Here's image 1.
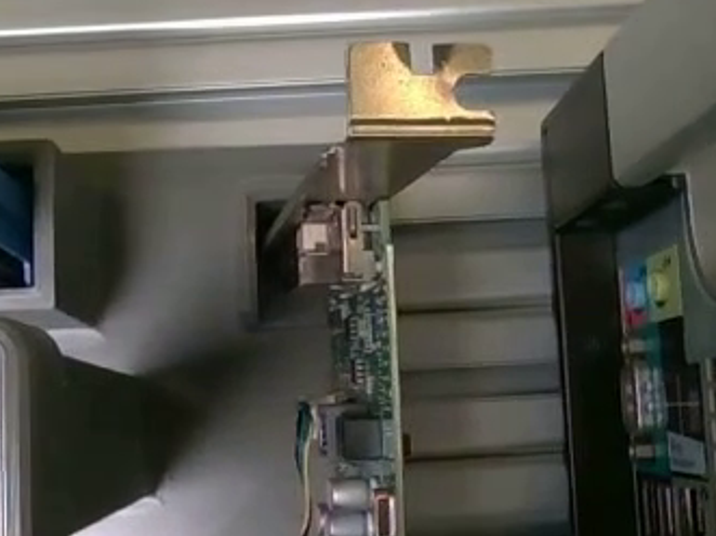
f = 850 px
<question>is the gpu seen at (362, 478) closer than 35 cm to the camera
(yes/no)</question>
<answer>Yes.</answer>
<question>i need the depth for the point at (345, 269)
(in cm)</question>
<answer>Approx. 15.1 cm.</answer>
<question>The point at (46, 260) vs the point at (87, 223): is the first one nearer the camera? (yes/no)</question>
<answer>Yes.</answer>
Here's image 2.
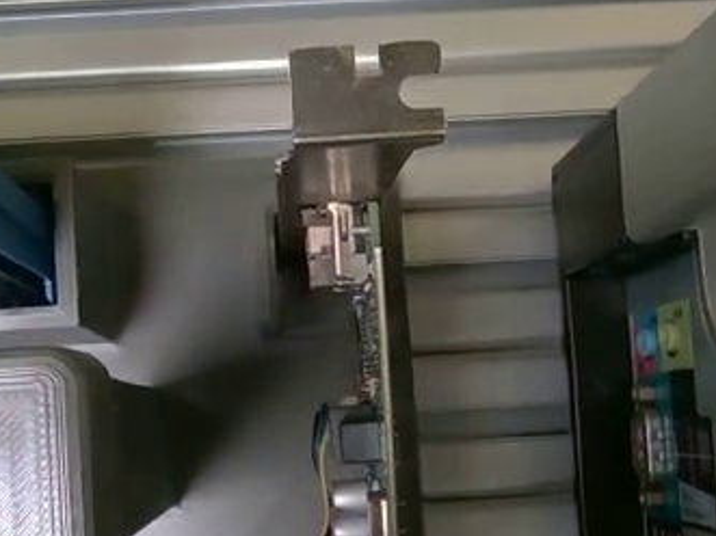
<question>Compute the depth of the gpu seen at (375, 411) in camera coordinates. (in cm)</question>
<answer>Approx. 14.8 cm.</answer>
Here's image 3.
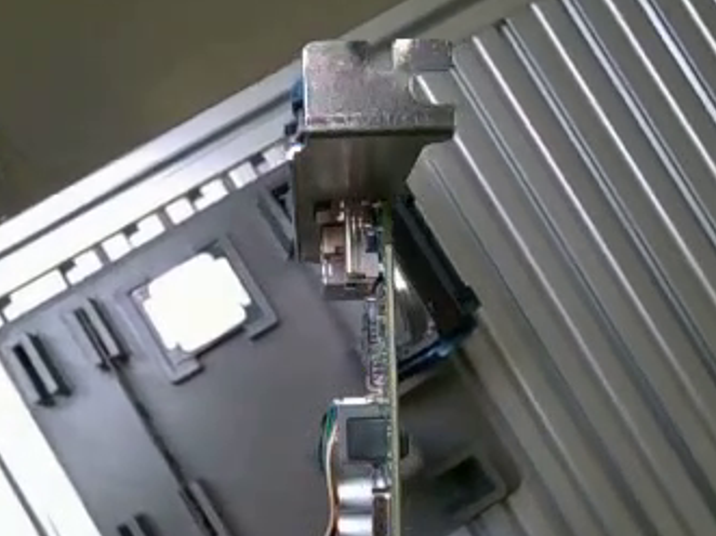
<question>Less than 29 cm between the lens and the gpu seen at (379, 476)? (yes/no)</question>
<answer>Yes.</answer>
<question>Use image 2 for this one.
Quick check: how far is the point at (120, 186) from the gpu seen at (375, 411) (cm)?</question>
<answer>Approx. 11.7 cm.</answer>
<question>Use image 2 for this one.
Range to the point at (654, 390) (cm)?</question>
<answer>Approx. 20.4 cm.</answer>
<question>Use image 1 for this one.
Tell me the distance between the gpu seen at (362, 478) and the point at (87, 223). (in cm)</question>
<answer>Approx. 10.5 cm.</answer>
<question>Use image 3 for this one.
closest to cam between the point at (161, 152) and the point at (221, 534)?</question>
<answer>The point at (221, 534).</answer>
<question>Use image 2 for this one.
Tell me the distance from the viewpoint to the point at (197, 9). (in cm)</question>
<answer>Approx. 24.7 cm.</answer>
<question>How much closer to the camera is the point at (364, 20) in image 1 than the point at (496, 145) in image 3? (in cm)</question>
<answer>25.5 cm.</answer>
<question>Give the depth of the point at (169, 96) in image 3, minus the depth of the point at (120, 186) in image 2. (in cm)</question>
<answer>112.2 cm.</answer>
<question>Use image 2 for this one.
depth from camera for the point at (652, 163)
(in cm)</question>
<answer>Approx. 17.4 cm.</answer>
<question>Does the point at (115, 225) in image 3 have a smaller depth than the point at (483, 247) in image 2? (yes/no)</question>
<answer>No.</answer>
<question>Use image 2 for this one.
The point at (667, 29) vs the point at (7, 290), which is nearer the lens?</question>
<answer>The point at (7, 290).</answer>
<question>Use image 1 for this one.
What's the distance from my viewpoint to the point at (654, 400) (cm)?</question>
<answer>Approx. 19.5 cm.</answer>
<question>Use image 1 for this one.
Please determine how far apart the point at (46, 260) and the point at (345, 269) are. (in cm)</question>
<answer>Approx. 7.1 cm.</answer>
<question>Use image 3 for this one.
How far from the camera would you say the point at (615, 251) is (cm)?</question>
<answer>Approx. 49.3 cm.</answer>
